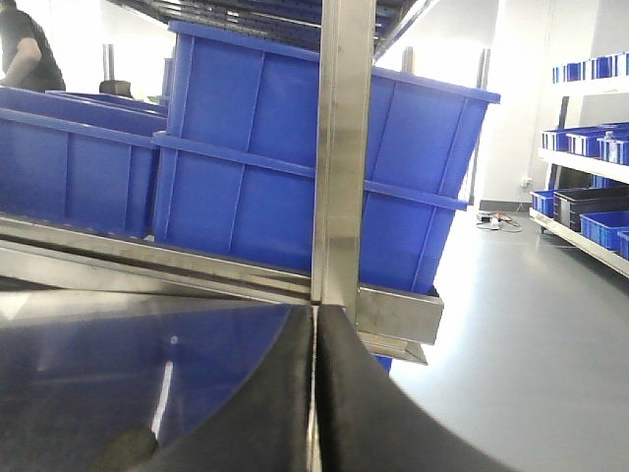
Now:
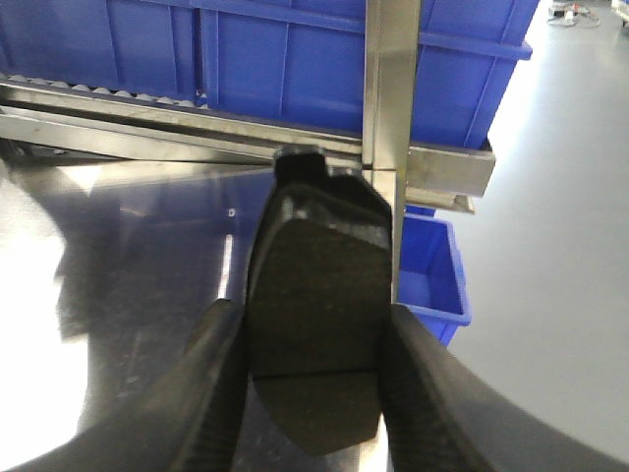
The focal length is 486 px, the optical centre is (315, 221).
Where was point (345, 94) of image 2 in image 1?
[295, 235]
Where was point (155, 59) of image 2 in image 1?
[108, 195]
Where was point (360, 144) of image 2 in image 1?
[308, 281]
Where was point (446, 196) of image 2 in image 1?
[398, 344]
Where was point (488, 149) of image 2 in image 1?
[436, 295]
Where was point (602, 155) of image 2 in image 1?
[543, 342]
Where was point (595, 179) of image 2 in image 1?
[539, 365]
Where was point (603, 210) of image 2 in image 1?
[553, 397]
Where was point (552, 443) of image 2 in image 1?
on the gripper
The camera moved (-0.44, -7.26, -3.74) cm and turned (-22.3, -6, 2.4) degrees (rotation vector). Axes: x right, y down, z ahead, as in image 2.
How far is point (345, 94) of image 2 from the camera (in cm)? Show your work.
Same point in image 1: (295, 235)
Lens distortion: small
Corrected for the turn = (295, 235) rotated by (22.3, 6, -2.4) degrees = (343, 37)
Parallax in y = 37 - 94 = -57 px
Pixels from centre = 37 - 221 = -184 px
Depth = (focal length * move down - pixels from centre * move ahead) / parallax = (486 * (-7.26) - (-184) * (-3.74)) / (-57) = (-3528.36 - 688.16) / (-57) = -4216.52 / (-57) = 74.0 cm
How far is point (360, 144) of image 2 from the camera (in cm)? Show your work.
Same point in image 1: (308, 281)
Lens distortion: small
Corrected for the turn = (308, 281) rotated by (22.3, 6, -2.4) degrees = (359, 87)
Parallax in y = 87 - 144 = -57 px
Pixels from centre = 87 - 221 = -134 px
Depth = (focal length * move down - pixels from centre * move ahead) / parallax = (486 * (-7.26) - (-134) * (-3.74)) / (-57) = (-3528.36 - 501.16) / (-57) = -4029.52 / (-57) = 70.7 cm
